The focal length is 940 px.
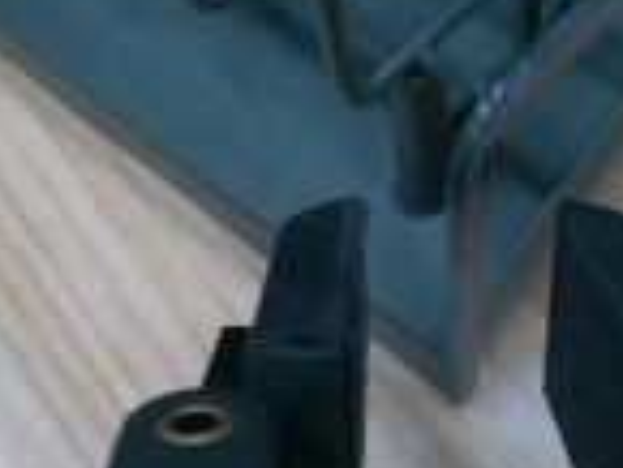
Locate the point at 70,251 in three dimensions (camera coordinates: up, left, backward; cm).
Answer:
(-0.3, 4.1, -16.4)

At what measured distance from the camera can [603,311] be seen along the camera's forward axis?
0.264 feet

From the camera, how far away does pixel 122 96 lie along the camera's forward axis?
0.160 meters

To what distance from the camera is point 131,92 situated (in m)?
0.160

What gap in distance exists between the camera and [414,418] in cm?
13.6

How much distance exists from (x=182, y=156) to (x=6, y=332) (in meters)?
0.042

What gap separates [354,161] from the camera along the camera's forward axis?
13.6 cm

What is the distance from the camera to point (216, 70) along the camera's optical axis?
157 mm

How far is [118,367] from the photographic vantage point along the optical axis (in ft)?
0.491

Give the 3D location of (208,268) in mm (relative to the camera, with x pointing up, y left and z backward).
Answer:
(-6, 17, -157)

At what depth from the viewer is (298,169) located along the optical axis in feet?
0.456

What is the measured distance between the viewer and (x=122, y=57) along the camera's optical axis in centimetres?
16.5

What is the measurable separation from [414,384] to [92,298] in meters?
0.056

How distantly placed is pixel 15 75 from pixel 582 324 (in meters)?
0.139

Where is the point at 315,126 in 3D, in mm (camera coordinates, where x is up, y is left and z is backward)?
(16, -1, -143)

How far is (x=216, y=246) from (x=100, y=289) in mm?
20

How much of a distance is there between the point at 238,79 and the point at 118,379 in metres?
0.052
